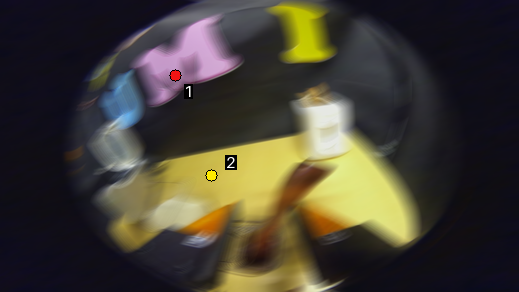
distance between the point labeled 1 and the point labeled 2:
41.5 cm.
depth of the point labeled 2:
42.1 cm.
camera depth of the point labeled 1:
29.3 cm.
